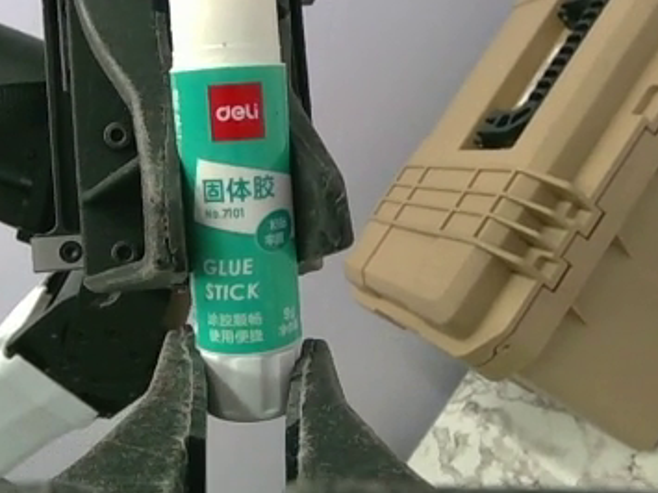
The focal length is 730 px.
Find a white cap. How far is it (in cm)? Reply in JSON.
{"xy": [225, 25], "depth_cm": 11.2}
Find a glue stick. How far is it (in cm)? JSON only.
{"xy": [228, 84], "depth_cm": 11.3}
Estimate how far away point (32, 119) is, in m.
0.257
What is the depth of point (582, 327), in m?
0.477
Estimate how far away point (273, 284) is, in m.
0.120
